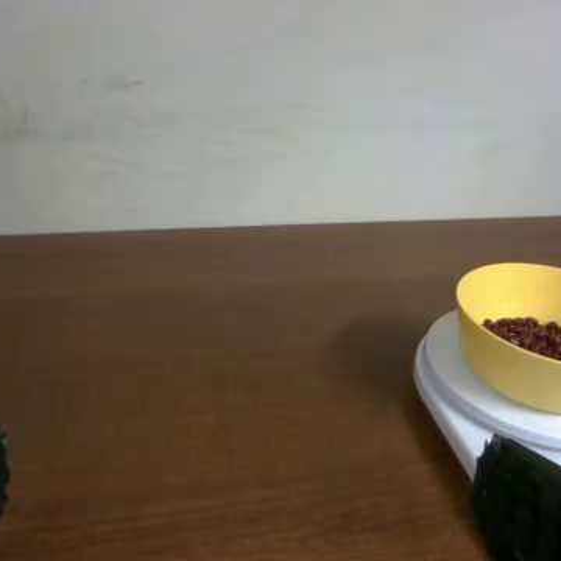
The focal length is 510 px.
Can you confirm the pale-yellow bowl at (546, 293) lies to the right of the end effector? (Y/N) Y
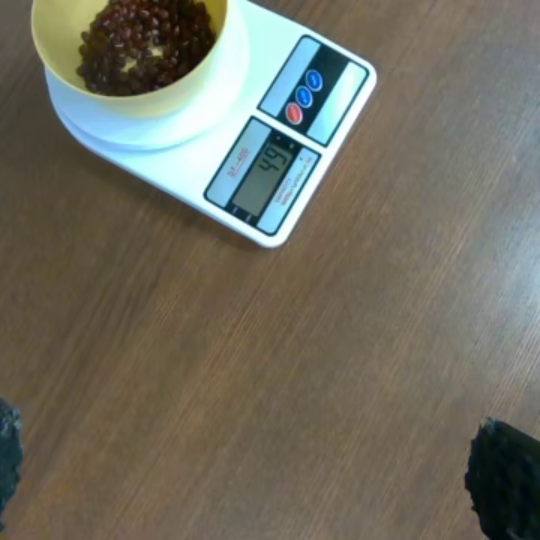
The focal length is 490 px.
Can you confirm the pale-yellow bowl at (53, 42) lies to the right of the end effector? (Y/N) N
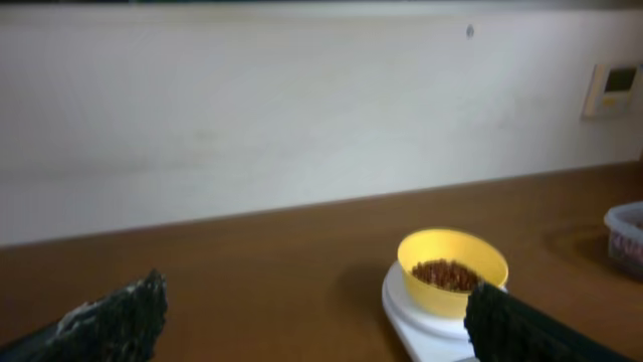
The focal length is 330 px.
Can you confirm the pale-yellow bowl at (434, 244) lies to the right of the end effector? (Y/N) Y
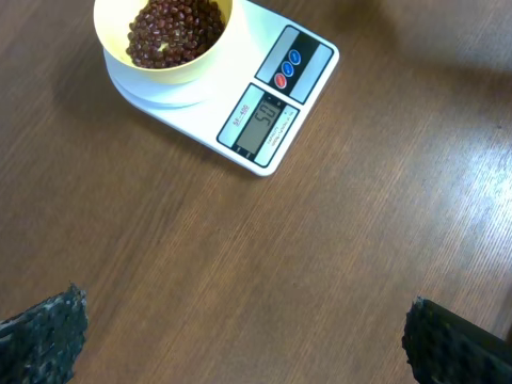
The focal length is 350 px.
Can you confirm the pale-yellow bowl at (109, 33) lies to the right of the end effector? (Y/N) N
